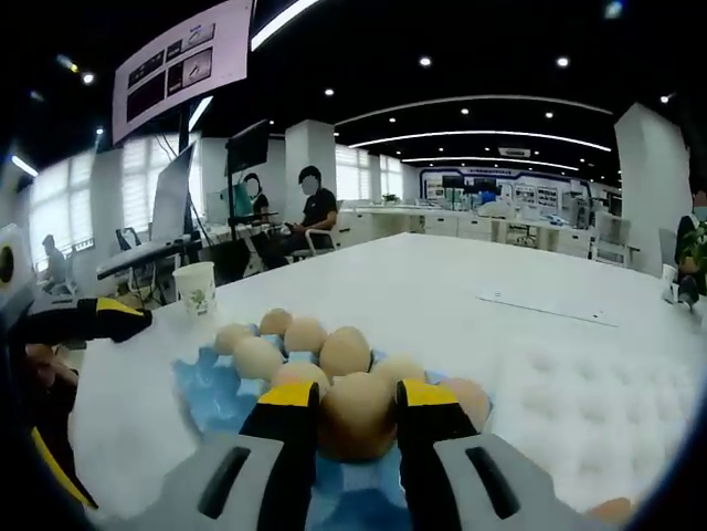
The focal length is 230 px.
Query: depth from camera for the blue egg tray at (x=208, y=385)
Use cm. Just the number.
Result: 14.9
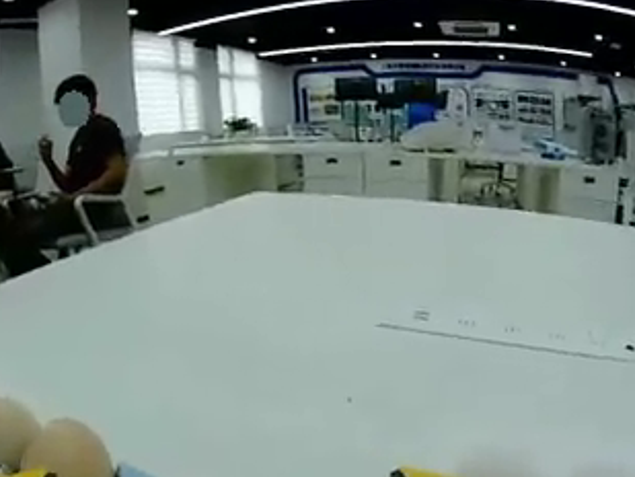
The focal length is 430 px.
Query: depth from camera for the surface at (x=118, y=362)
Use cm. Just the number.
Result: 28.9
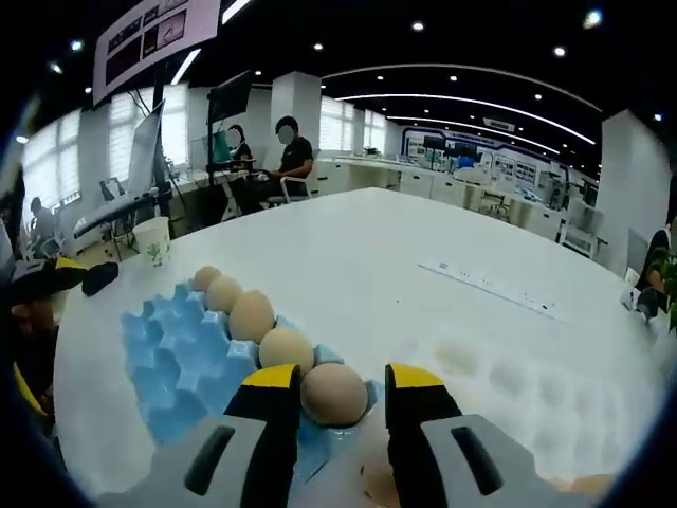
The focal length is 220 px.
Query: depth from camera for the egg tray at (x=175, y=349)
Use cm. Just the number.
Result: 12.8
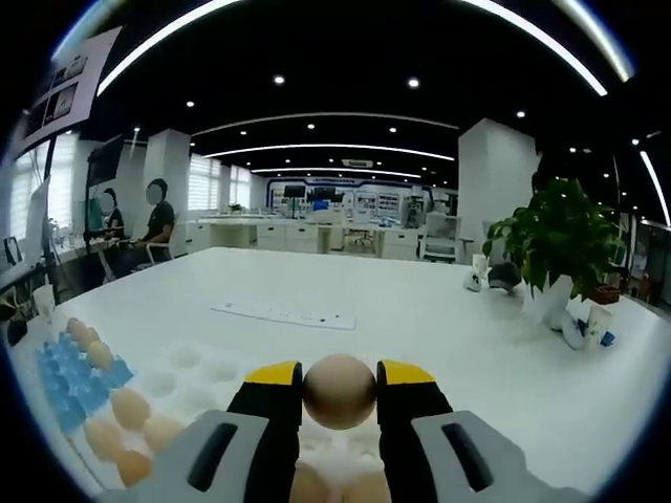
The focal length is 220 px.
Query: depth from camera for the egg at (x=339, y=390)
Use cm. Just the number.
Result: 9.2
